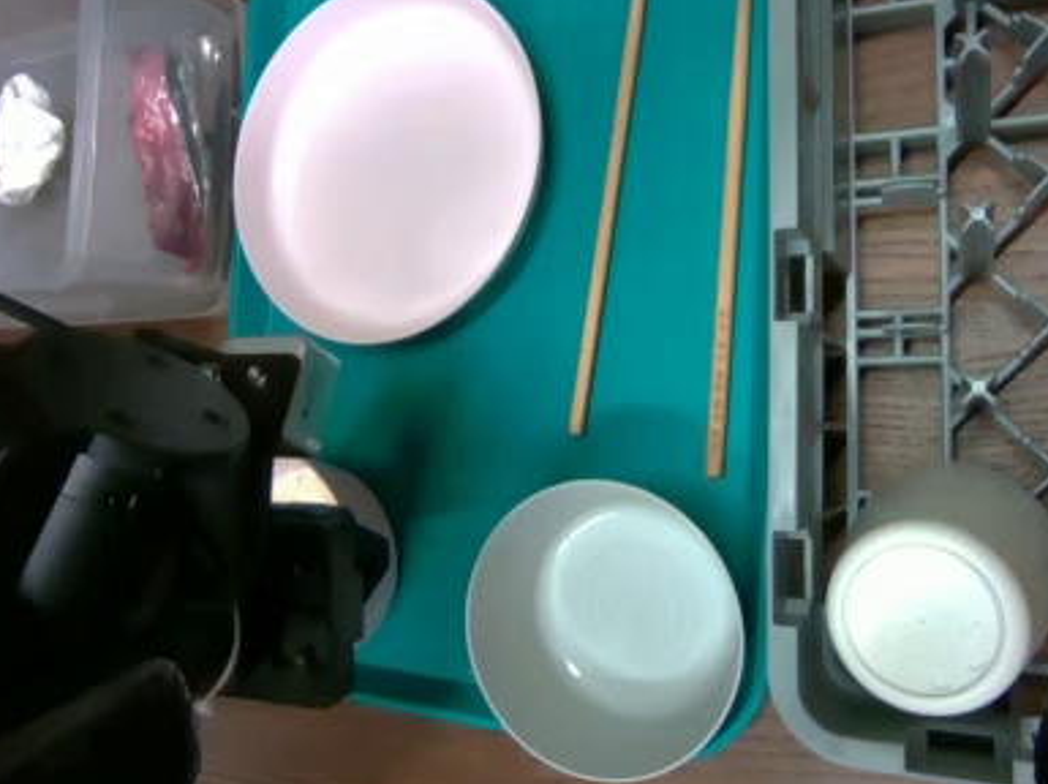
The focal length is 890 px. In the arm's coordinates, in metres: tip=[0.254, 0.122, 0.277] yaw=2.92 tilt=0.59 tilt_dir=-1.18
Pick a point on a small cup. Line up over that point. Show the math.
Small cup: at (951, 578)
Where the gripper would land: (843, 526)
Gap right in the picture ≈ 0.032 m
Gap up in the picture ≈ -0.010 m
Picture right, in the arm's axes = (cos(yaw), sin(yaw)) = (cos(2.92), sin(2.92)) = (-0.976, 0.220)
Picture up, in the arm's axes = (-sin(yaw), cos(yaw)) = (-0.220, -0.976)
Move = gap right · picture right + gap up · picture up = 0.032 · (-0.976, 0.220) + (-0.010) · (-0.220, -0.976) = (-0.029, 0.017) m
Goal = tip + move = (0.254, 0.122) + (-0.029, 0.017) = (0.225, 0.139) m
Distance to move = √((-0.029)² + 0.017²) = 0.034 m
Lined up to begin with (within 0.02 m)? 0.034 ≥ 0.02, so no
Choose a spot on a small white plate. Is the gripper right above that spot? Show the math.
Small white plate: at (387, 161)
Where the gripper would land: (843, 526)
Gap right in the picture ≈ -0.237 m
Gap up in the picture ≈ 0.167 m
Picture right, in the arm's axes = (cos(yaw), sin(yaw)) = (cos(2.92), sin(2.92)) = (-0.976, 0.220)
Picture up, in the arm's axes = (-sin(yaw), cos(yaw)) = (-0.220, -0.976)
Move = gap right · picture right + gap up · picture up = -0.237 · (-0.976, 0.220) + 0.167 · (-0.220, -0.976) = (0.195, -0.215) m
Goal = tip + move = (0.254, 0.122) + (0.195, -0.215) = (0.449, -0.093) m
Distance to move = √(0.195² + (-0.215)²) = 0.290 m
Lined up (within 0.02 m)? 0.290 ≥ 0.02, so no
